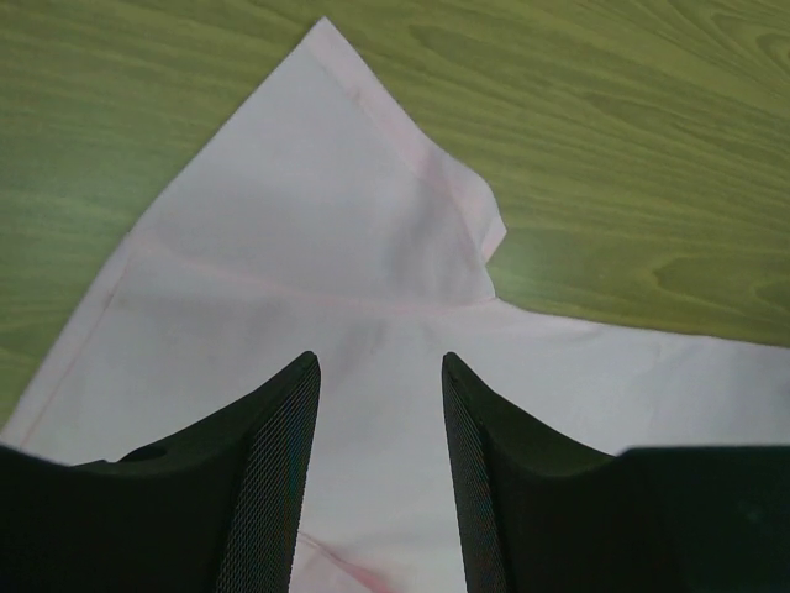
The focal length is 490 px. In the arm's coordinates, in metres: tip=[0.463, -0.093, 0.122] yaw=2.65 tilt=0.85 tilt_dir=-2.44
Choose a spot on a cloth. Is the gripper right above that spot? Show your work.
Cloth: pixel (322, 229)
Going straight down, the gripper lands at: (307, 322)
Offset right in the picture: about 0.008 m
Offset up in the picture: about 0.046 m
Picture right, in the arm's axes = (cos(yaw), sin(yaw)) = (cos(2.65), sin(2.65)) = (-0.882, 0.472)
Picture up, in the arm's axes = (-sin(yaw), cos(yaw)) = (-0.472, -0.882)
Move = offset right * picture right + offset up * picture up = 0.008 * (-0.882, 0.472) + 0.046 * (-0.472, -0.882) = (-0.029, -0.037) m
Target = tip + move = (0.463, -0.093) + (-0.029, -0.037) = (0.434, -0.130) m
Length of the move = sqrt((-0.029)^2 + (-0.037)^2) = 0.047 m
Lined up (within 0.02 m)? 0.047 >= 0.02, so no
